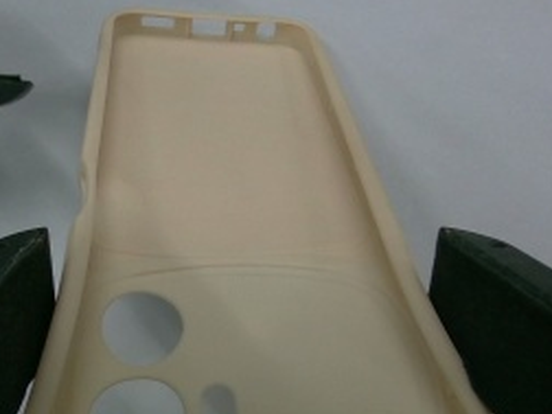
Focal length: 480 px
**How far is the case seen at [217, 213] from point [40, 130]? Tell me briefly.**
Roughly 108 millimeters.

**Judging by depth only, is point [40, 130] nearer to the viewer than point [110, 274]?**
No

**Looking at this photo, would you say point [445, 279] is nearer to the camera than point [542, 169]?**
Yes

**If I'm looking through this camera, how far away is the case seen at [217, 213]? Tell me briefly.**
112 millimeters from the camera.

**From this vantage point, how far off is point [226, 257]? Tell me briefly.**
Roughly 99 millimeters.

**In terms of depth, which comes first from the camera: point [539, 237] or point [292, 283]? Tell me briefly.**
Point [292, 283], I think.

